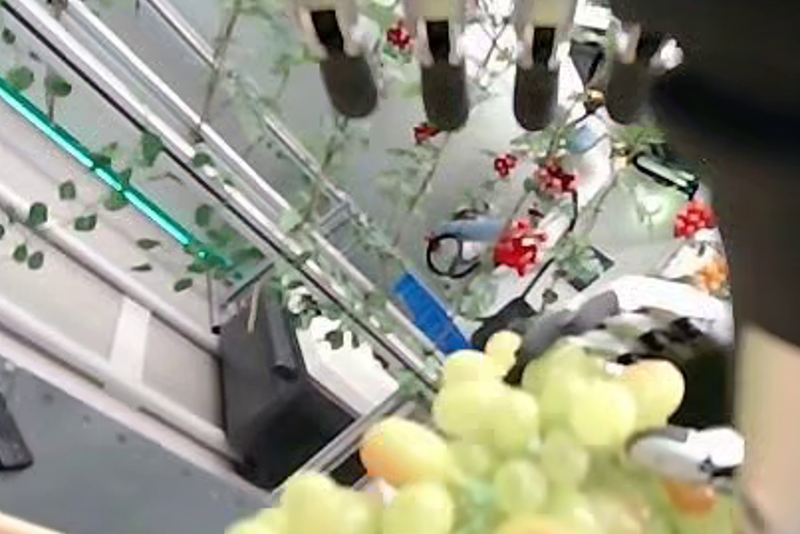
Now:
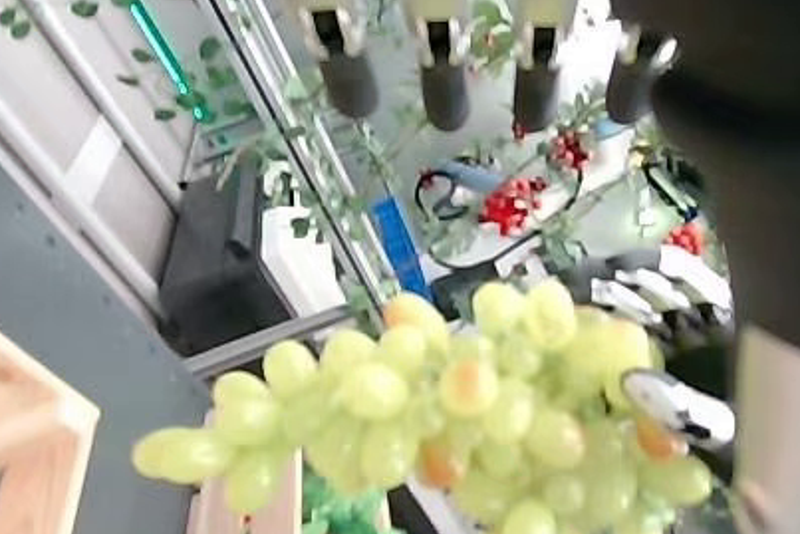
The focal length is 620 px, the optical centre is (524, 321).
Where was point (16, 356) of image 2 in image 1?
out of view
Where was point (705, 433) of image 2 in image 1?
hidden
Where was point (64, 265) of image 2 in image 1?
[140, 454]
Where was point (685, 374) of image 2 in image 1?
hidden
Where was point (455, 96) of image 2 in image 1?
on the gripper
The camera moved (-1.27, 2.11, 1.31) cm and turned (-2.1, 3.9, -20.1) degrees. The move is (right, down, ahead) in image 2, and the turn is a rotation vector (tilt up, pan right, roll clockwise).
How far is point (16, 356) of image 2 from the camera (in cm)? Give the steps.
In image 1: out of view, so can't triangulate
Depth by eye ≈ 39.3 cm
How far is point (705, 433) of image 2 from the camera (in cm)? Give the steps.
In image 1: hidden, so can't triangulate
Depth by eye ≈ 23.9 cm
